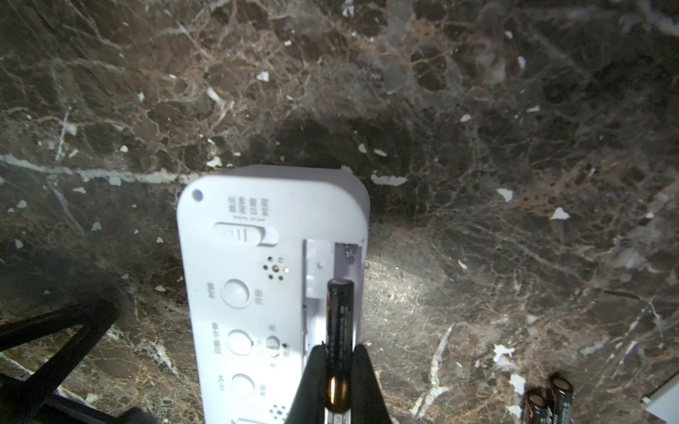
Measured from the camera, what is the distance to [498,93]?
0.108 m

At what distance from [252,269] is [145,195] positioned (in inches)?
4.05

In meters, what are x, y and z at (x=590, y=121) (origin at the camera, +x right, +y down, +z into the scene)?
(0.114, -0.041, 0.107)

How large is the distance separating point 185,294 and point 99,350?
98 mm

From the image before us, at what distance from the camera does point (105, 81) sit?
0.427ft

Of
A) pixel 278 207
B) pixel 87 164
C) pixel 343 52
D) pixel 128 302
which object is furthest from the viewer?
pixel 128 302

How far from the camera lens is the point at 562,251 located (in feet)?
0.401

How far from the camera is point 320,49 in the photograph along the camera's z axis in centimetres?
11.3

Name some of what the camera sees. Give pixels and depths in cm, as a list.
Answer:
- black battery (340, 319): 8.5 cm

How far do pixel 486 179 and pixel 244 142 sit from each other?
0.415 feet

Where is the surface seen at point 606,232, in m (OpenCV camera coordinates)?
(0.134, 0.006, 0.117)

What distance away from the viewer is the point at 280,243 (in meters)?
0.089

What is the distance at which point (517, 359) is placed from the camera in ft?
0.463

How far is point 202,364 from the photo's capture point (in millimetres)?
111

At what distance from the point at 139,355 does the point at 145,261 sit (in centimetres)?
7.7

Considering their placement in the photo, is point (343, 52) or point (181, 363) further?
point (181, 363)

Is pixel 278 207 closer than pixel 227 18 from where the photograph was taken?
Yes

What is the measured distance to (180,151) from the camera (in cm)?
13.5
